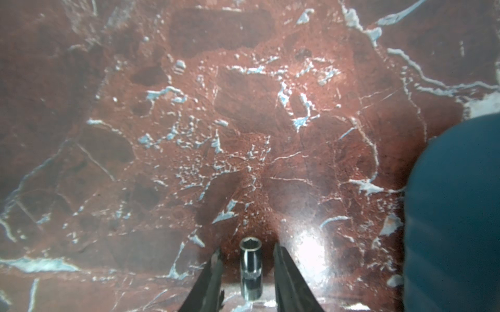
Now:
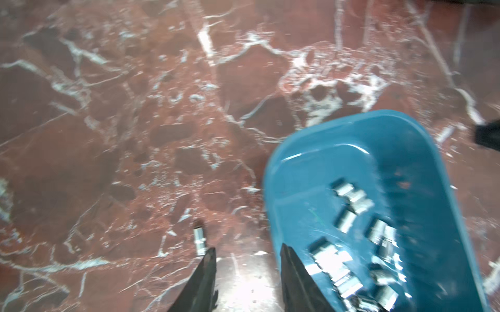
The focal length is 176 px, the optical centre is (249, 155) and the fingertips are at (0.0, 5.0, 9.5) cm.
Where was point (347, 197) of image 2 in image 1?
out of view
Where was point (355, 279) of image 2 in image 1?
out of view
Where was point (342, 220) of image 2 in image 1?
out of view
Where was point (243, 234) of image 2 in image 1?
[332, 268]
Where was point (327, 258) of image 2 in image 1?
out of view
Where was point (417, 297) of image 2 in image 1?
out of view
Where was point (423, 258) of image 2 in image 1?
out of view
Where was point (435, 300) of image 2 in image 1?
out of view
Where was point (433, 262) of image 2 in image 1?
out of view
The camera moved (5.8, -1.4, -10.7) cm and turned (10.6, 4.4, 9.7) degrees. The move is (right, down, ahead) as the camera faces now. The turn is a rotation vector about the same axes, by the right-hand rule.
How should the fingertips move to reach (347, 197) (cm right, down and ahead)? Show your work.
In image 1: out of view, so can't triangulate
Estimated depth ≈ 20.4 cm
Right of the camera ≈ 11.3 cm
Down from the camera ≈ 4.6 cm
Offset = (right, down, depth) - fingertips = (11.3, 4.6, 20.4) - (0.0, 5.0, 9.5) = (11.3, -0.4, 10.9) cm
Would closing now pinch that exact spot? no
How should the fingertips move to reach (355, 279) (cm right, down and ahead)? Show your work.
In image 1: out of view, so can't triangulate
Estimated depth ≈ 19.0 cm
Right of the camera ≈ 11.5 cm
Down from the camera ≈ 12.7 cm
Offset = (right, down, depth) - fingertips = (11.5, 12.7, 19.0) - (0.0, 5.0, 9.5) = (11.5, 7.7, 9.5) cm
Would closing now pinch that exact spot? no
